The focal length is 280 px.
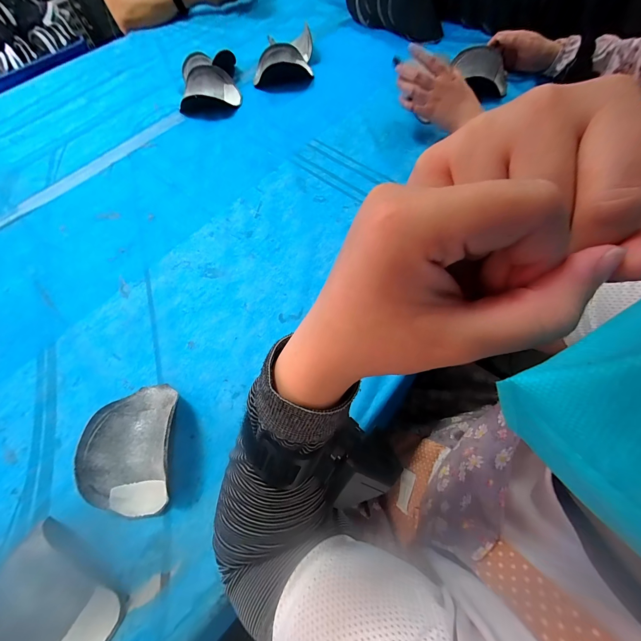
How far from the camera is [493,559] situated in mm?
186

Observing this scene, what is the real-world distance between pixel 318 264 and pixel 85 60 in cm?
96.2

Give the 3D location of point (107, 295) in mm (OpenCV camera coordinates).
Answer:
(-332, -38, 440)

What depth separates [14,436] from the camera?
363 mm

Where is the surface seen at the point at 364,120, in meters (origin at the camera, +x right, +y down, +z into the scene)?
(0.093, -0.426, 0.598)

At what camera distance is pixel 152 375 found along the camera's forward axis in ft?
1.25

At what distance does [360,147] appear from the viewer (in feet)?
1.82

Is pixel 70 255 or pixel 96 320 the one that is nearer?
pixel 96 320

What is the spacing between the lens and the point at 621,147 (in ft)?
0.29

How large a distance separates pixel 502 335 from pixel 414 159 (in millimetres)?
564

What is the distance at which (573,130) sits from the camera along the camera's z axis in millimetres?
97

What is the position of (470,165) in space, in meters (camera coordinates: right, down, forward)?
(0.061, -0.063, 0.114)

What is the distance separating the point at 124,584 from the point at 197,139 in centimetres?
71.1

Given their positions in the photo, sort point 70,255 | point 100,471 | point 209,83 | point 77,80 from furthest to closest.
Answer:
1. point 77,80
2. point 209,83
3. point 70,255
4. point 100,471

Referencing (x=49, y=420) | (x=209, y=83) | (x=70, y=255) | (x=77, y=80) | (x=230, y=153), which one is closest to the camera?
(x=49, y=420)

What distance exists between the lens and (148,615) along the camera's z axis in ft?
0.91

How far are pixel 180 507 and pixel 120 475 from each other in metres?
0.08

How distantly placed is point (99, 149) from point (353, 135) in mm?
535

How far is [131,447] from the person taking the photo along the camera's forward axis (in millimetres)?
334

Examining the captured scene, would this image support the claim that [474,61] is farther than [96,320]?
Yes

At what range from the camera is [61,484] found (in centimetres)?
33.0

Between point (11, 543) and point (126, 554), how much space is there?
130mm

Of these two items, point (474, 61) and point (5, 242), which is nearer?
point (5, 242)
